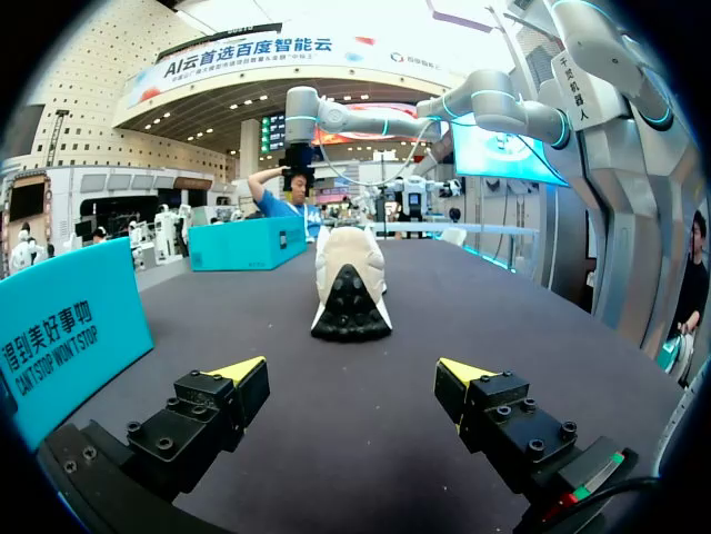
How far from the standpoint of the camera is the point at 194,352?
0.21 m

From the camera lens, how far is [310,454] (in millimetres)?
113

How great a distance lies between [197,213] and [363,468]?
7493 millimetres

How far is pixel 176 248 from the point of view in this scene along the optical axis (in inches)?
177.48

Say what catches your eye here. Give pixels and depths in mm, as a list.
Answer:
- table [501, 322]: 268 mm
- beige shoe [350, 273]: 238 mm

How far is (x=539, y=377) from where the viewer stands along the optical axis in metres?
0.15

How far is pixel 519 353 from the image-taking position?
19.6 cm

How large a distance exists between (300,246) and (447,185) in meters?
2.60

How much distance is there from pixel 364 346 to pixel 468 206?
5.44 meters

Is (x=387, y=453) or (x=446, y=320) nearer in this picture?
(x=387, y=453)

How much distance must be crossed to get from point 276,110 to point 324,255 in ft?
23.84

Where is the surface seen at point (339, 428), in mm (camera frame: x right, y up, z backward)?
(-10, -107, -136)

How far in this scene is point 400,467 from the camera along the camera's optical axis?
0.10m

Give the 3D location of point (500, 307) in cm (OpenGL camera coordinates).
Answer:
(22.8, -5.4, -31.1)

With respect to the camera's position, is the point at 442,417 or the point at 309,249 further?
the point at 309,249

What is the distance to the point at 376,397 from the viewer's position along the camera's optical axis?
0.545ft

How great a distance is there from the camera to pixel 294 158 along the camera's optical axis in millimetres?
660

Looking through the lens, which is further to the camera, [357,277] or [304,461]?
[357,277]
